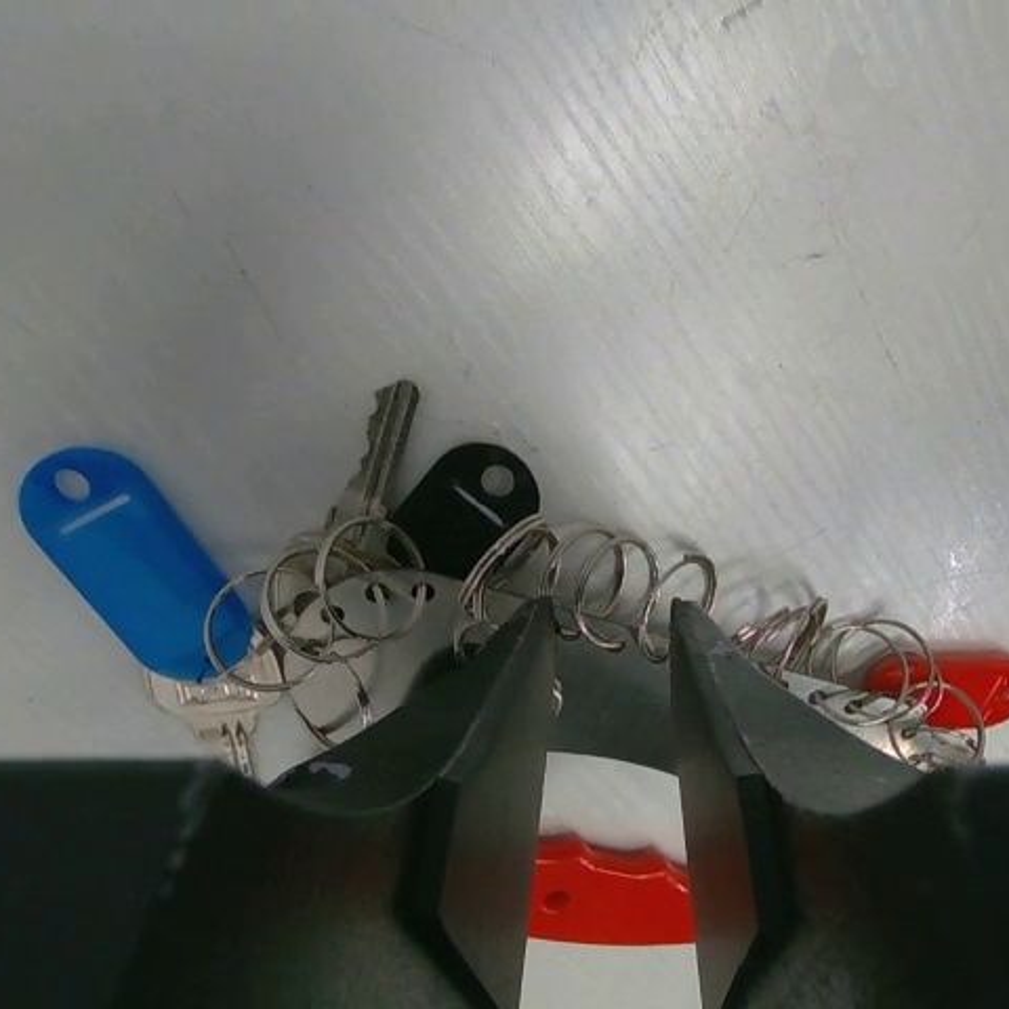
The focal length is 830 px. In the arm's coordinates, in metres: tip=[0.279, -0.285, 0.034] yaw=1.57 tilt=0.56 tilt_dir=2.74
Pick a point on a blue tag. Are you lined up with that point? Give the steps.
Blue tag: at (93, 509)
Going straight down, the gripper lands at: (585, 565)
Error right in the picture ~ -0.087 m
Error up in the picture ~ 0.021 m
Picture right, in the arm's axes = (cos(yaw), sin(yaw)) = (cos(1.57), sin(1.57)) = (0.001, 1.000)
Picture up, in the arm's axes = (-sin(yaw), cos(yaw)) = (-1.000, 0.001)
Move = error right * picture right + error up * picture up = -0.087 * (0.001, 1.000) + 0.021 * (-1.000, 0.001) = (-0.021, -0.087) m
Goal = tip + move = (0.279, -0.285) + (-0.021, -0.087) = (0.258, -0.372) m
Distance to move = sqrt((-0.021)**2 + (-0.087)**2) = 0.089 m
Lined up (within 0.02 m)? 0.089 >= 0.02, so no
